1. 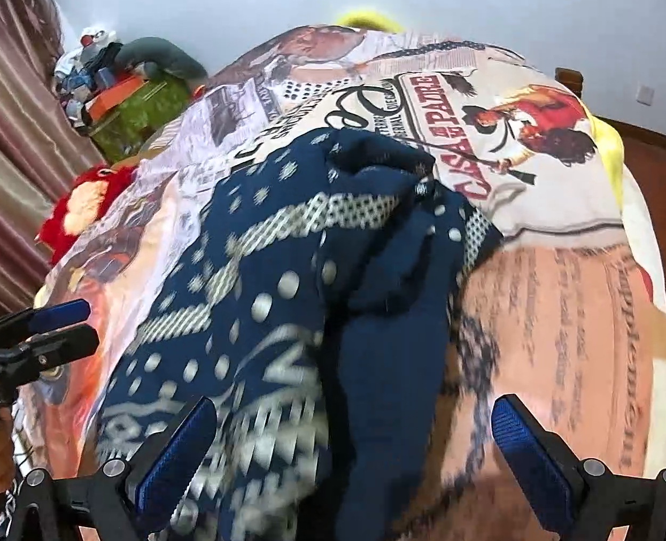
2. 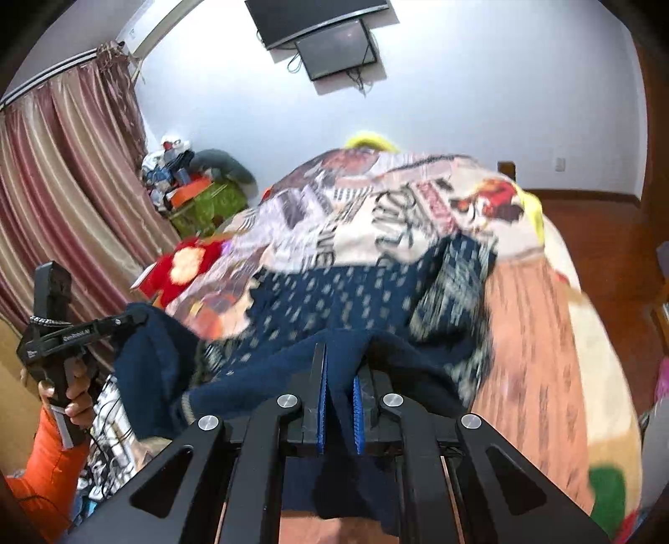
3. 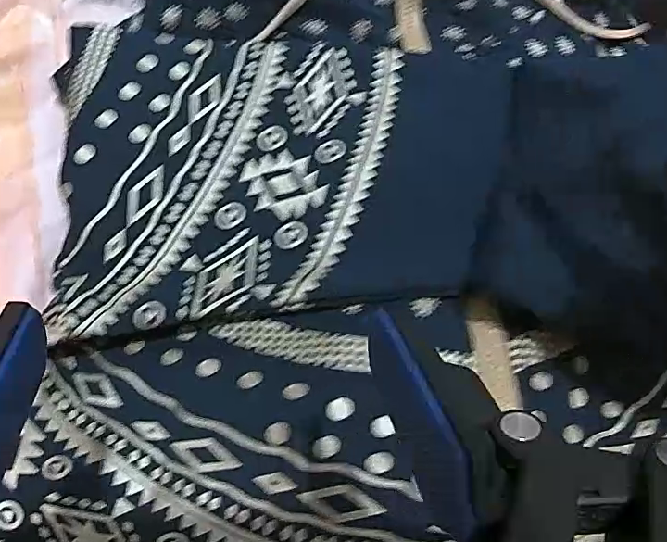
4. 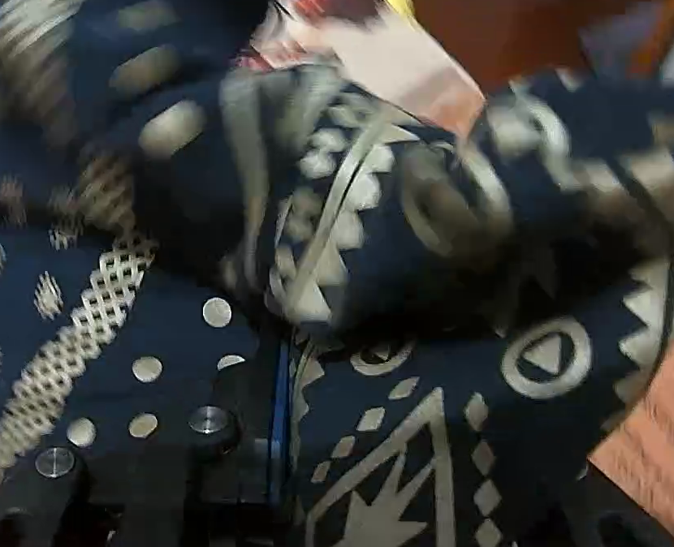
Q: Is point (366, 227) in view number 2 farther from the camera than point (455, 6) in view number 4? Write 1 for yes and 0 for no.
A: 0
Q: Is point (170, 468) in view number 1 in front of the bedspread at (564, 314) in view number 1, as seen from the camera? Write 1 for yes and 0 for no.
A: 1
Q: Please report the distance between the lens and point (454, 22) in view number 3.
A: 30.8 cm.
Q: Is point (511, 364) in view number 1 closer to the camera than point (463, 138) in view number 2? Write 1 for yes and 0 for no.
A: 1
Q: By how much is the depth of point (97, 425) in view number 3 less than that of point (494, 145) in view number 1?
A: 7.7 cm.
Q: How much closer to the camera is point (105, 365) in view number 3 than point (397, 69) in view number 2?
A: 77.4 cm.
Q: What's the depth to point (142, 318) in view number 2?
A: 23.9 cm.
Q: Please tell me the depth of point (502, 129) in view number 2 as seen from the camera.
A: 107.1 cm.
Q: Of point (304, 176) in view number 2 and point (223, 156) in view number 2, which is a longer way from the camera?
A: Point (223, 156) in view number 2.
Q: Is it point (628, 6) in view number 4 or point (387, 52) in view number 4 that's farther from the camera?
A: Point (628, 6) in view number 4.
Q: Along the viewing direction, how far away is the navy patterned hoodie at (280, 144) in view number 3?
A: 27.4 cm.
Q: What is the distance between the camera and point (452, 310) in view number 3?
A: 24.2 cm.
